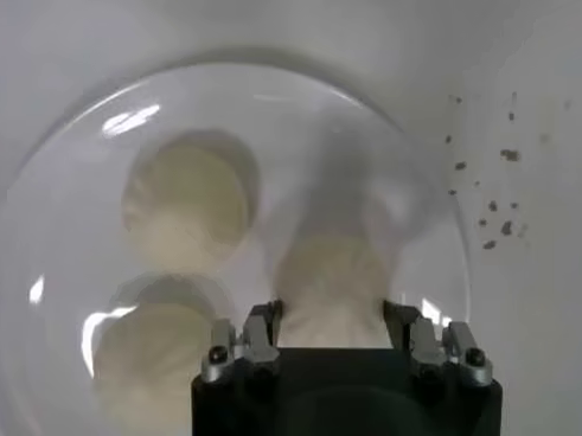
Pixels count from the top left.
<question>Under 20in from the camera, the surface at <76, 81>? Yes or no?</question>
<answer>Yes</answer>
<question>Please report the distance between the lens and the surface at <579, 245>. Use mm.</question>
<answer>288mm</answer>
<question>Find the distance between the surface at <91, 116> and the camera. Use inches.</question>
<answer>9.8in</answer>
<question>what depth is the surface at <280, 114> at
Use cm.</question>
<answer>26.4cm</answer>
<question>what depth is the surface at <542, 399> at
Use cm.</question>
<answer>28.7cm</answer>
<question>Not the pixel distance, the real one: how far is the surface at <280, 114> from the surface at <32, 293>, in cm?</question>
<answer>19.4cm</answer>
